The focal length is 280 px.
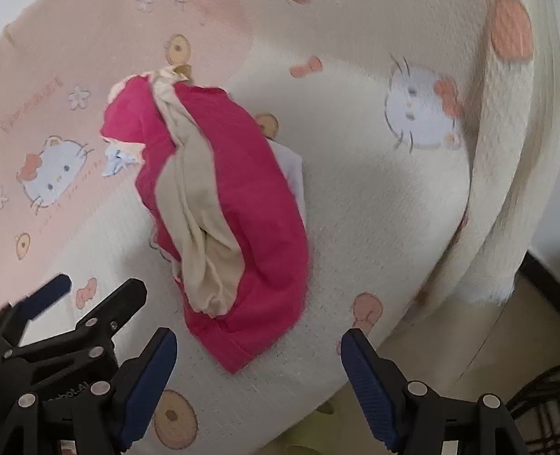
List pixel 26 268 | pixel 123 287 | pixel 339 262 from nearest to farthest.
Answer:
pixel 123 287
pixel 339 262
pixel 26 268

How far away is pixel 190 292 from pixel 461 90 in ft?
1.078

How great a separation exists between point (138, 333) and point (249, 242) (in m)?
0.161

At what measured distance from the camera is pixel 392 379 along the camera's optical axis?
7.4cm

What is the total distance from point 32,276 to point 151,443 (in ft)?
1.328

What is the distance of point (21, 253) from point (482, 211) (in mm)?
754

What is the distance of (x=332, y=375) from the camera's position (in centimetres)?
19.6

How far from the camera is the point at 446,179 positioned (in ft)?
0.777

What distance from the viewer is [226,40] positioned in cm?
40.0

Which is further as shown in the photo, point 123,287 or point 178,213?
point 178,213

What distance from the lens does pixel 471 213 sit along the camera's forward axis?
24.1 cm

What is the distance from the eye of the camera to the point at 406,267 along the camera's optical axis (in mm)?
219

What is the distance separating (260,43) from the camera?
0.387 meters

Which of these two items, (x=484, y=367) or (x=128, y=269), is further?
(x=484, y=367)

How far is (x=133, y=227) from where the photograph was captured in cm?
32.6

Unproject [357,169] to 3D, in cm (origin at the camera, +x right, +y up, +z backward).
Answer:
(7.7, 5.8, -26.5)

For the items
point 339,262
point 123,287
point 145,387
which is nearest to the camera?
point 145,387

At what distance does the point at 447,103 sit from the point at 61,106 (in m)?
0.624

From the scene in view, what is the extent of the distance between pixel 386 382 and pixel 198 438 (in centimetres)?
20.8

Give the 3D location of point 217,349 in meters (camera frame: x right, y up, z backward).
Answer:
(-0.051, -0.101, -0.212)

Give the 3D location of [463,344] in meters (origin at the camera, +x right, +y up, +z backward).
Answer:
(0.405, -0.240, -0.470)

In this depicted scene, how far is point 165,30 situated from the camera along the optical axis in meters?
0.387

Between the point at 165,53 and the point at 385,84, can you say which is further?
the point at 165,53
